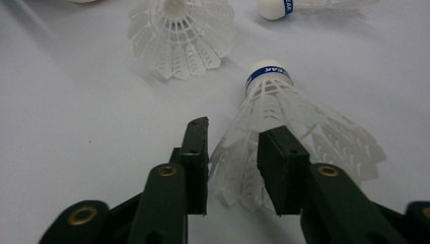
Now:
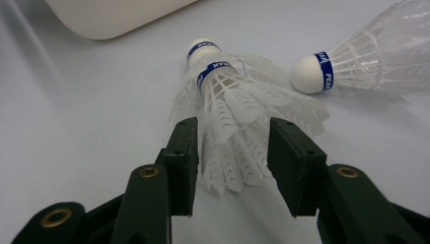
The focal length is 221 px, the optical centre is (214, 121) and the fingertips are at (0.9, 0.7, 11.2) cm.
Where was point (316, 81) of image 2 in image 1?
[280, 8]
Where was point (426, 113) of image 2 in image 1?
[381, 23]
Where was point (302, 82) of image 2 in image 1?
[268, 10]
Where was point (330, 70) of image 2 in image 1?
out of view
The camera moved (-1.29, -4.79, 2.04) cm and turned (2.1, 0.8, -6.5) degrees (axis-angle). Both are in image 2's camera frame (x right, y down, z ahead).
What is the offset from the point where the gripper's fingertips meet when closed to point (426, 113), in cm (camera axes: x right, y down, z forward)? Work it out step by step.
In image 1: (381, 23)
Lens distortion: small
With the camera's turn undone = (381, 23) rotated by (-2.1, -0.8, 6.5) degrees = (383, 52)
Parallax in y = 52 − 113 = -61 px
Pixels from centre = 52 − 121 = -69 px
Depth = (focal length × move down − pixels from centre × move ahead) / parallax = (221 × (-4.79) − (-69) × 2.04) / (-61) = (-1058.59 − (-140.76)) / (-61) = -917.83 / (-61) = 15.0 cm
Right of the camera = (x − centre x) × depth / focal length = (426 − 214) × 15.0 / 221 = 14.4 cm
Down from the camera = (y − centre y) × depth / focal length = (113 − 121) × 15.0 / 221 = -0.5 cm
Offset = (right, down, depth) − fingertips = (14.4, -0.5, 15.0) − (0.9, 0.7, 11.2) = (13.5, -1.2, 3.8) cm
Between the fingers? no
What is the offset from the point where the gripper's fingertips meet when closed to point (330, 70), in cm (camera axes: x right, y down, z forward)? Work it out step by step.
In image 1: out of view, so can't triangulate
Estimated depth ≈ 13.6 cm
Right of the camera = (x − centre x) × depth / focal length = (330 − 214) × 13.6 / 221 = 7.1 cm
Down from the camera = (y − centre y) × depth / focal length = (70 − 121) × 13.6 / 221 = -3.1 cm
Offset = (right, down, depth) − fingertips = (7.1, -3.1, 13.6) − (0.9, 0.7, 11.2) = (6.2, -3.8, 2.4) cm
Between the fingers? no
